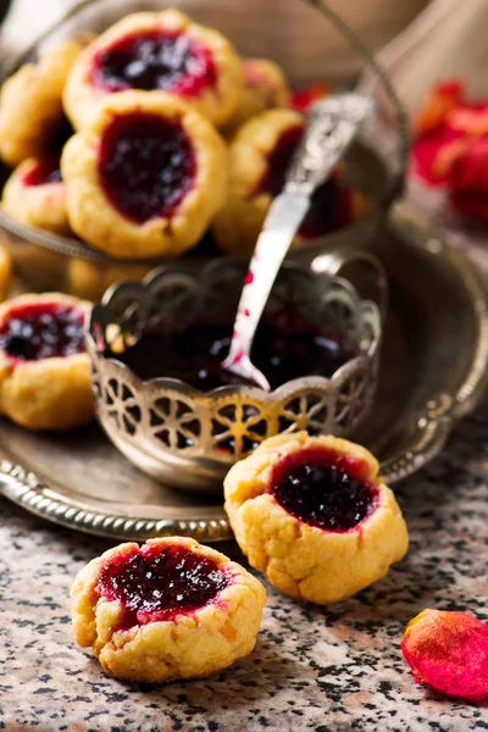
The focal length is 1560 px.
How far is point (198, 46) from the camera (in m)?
0.526
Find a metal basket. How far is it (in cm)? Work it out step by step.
Position in the image: (233, 411)
Edges: (94, 394), (377, 348)
Size in pixels = sqrt((377 - 94)^2 + (394 - 348)^2) = 287 px
Physical size ≈ 8.1 cm
Depth = focal length * physical size / size in pixels = 1560 * 8.1 / 287 = 44.0 cm
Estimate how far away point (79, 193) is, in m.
0.495
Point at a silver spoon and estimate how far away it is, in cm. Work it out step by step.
Position in the image: (290, 215)
Edges: (227, 369), (342, 95)
Size in pixels = sqrt((342 - 227)^2 + (369 - 95)^2) = 297 px
Physical size ≈ 9.5 cm
Depth = focal length * physical size / size in pixels = 1560 * 9.5 / 297 = 49.9 cm
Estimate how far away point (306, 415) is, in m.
0.433
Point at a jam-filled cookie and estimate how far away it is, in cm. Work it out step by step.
Position in the image: (166, 610)
Edges: (73, 608), (261, 610)
Size in pixels = sqrt((261 - 73)^2 + (610 - 608)^2) = 188 px
Physical size ≈ 4.7 cm
Depth = focal length * physical size / size in pixels = 1560 * 4.7 / 188 = 39.0 cm
